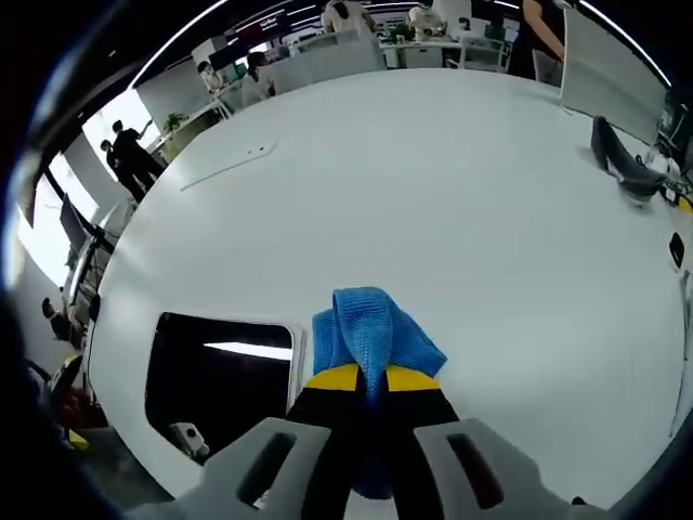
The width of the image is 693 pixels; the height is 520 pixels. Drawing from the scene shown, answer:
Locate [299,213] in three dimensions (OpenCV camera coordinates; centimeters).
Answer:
(-6.8, -5.7, 24.8)

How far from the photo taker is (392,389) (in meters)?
0.084

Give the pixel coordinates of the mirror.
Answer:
[222, 379]

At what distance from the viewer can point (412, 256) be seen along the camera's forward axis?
19.0 cm

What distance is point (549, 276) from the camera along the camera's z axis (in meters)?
0.150

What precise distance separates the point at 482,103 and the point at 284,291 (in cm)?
53.6

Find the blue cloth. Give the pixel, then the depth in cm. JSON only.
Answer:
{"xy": [374, 330], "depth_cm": 10.6}

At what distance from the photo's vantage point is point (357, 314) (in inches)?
4.47

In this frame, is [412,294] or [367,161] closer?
[412,294]

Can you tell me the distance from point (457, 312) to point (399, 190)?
0.145 m

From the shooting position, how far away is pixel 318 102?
1.636 feet

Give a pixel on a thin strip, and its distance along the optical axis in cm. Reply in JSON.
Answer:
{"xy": [216, 172], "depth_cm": 39.4}

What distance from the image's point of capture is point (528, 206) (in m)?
0.193

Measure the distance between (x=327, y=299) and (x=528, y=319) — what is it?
0.543ft

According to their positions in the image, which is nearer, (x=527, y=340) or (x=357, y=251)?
(x=527, y=340)

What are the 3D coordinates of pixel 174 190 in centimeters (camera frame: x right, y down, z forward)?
(-49.9, -20.0, 44.2)

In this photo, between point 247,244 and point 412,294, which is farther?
point 247,244

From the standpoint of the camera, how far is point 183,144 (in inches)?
99.81

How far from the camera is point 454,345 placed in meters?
0.144

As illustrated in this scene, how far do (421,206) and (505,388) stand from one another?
0.181 metres
